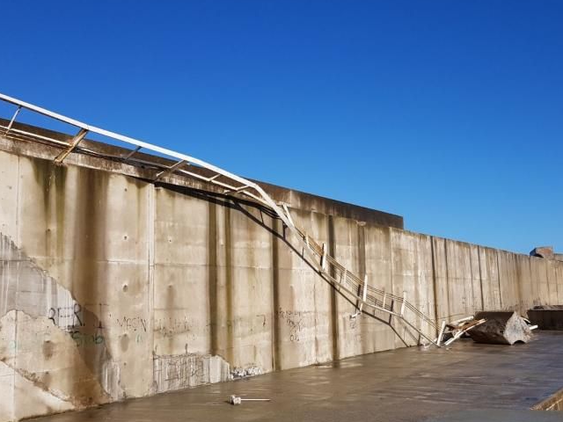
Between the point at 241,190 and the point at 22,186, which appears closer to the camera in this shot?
the point at 22,186

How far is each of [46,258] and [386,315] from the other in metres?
11.5

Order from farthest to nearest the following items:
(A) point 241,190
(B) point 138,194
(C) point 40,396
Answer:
1. (A) point 241,190
2. (B) point 138,194
3. (C) point 40,396

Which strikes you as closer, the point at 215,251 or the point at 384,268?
the point at 215,251

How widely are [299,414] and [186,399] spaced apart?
227 centimetres

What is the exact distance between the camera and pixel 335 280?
1583cm

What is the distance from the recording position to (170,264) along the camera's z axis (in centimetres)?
1104

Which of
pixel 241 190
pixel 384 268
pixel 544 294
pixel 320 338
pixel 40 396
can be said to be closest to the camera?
pixel 40 396

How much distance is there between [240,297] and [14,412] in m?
5.16

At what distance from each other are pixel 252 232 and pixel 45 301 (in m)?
5.24

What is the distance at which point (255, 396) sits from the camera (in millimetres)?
9977

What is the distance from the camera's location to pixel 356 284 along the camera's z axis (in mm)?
16905

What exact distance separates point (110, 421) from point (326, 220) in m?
8.83

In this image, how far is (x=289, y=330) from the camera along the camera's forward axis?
13972 mm

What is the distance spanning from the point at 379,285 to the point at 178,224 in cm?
836

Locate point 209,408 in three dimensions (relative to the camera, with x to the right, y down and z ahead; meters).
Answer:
(-0.99, 2.75, 8.92)

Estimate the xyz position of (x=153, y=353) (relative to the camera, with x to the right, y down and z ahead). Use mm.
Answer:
(-2054, 2306, 10393)

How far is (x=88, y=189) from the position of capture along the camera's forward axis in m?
9.65

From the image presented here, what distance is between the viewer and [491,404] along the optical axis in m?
8.33

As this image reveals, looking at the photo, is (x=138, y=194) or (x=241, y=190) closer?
(x=138, y=194)

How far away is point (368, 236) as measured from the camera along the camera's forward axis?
17757 mm

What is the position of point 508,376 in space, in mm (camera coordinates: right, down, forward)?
(4118, 3019, 11332)

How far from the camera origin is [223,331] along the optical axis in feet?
39.5
